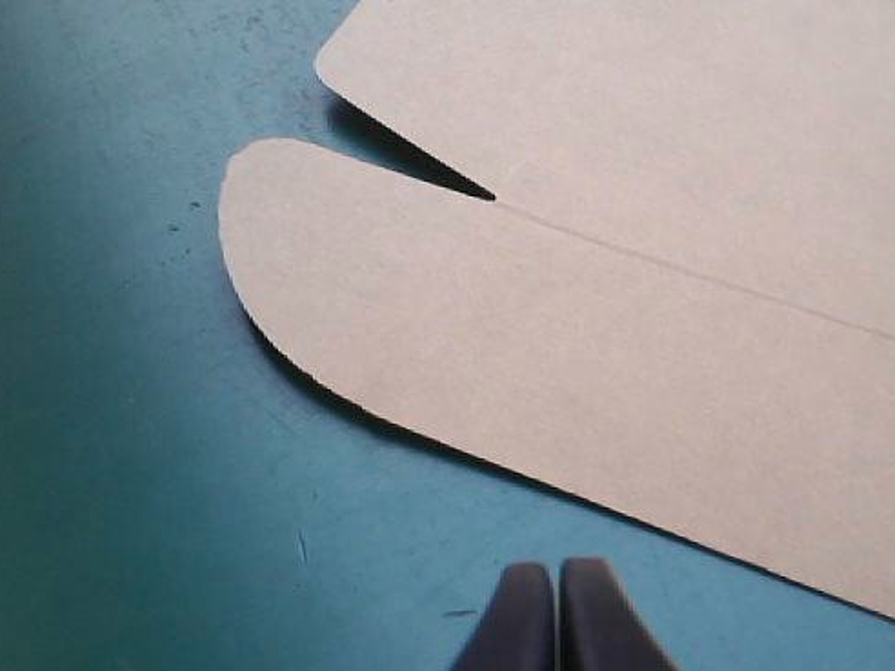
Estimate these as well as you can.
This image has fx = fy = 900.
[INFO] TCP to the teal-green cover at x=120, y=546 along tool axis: 0.130 metres
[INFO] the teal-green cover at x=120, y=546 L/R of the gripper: left
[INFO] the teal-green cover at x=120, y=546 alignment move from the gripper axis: left 0.124 metres / down 0.063 metres
